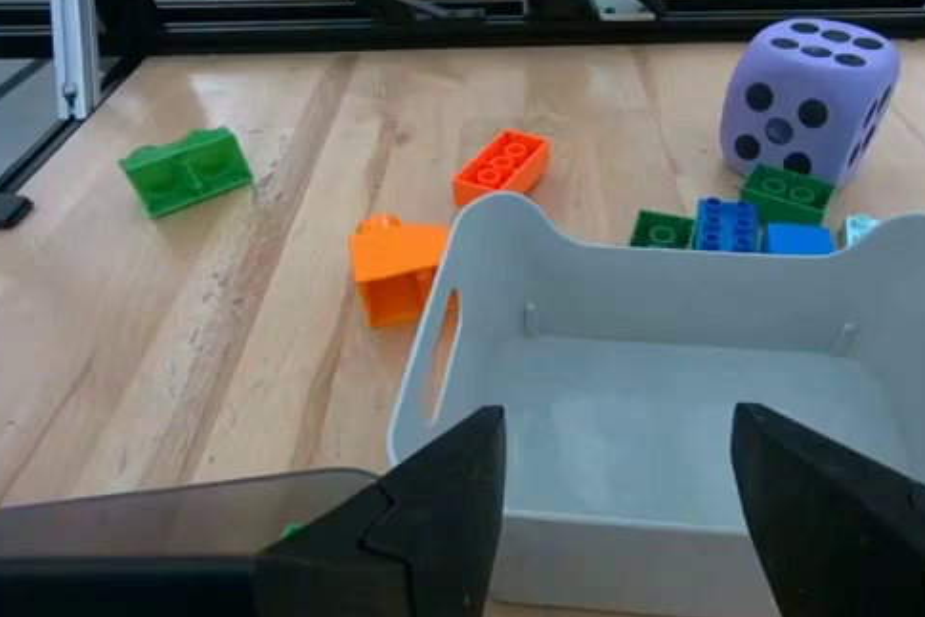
Q: The green brick at <186, 169> — how wide is it in reality? (Unit: meters) Number only.
A: 0.035
Q: Tell me how far into the scene the green brick at <186, 169> sits, measured from the camera. (Unit: meters) Number only.
A: 0.364
